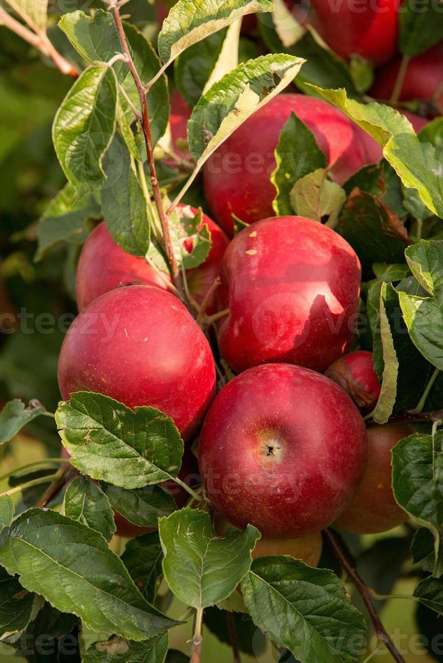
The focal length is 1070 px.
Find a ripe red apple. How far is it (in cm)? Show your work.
Pixel: (282, 450)
Edge pixels: (274, 537), (288, 364)
Span in the image = √((288 - 274)² + (537 - 364)²) = 174 px
True span ≈ 7.8 cm
Depth = focal length · true span / span in the image = 1070 · 7.8 / 174 = 48.0 cm
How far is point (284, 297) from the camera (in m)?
0.50
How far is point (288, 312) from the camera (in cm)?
50.1
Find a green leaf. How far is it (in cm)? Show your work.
Pixel: (119, 440)
Edge pixels: (55, 416), (179, 465)
Span in the image = √((179 - 55)² + (465 - 416)²) = 133 px
True span ≈ 5.9 cm
Depth = focal length · true span / span in the image = 1070 · 5.9 / 133 = 47.5 cm
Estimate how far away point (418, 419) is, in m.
0.50
